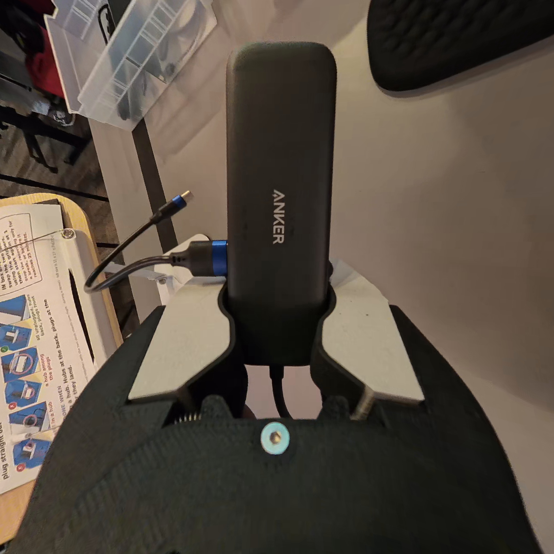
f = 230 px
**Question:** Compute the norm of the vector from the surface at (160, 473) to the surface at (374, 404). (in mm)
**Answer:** roughly 50 millimeters

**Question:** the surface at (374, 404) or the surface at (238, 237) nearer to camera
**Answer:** the surface at (374, 404)

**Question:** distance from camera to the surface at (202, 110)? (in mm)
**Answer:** roughly 390 millimeters

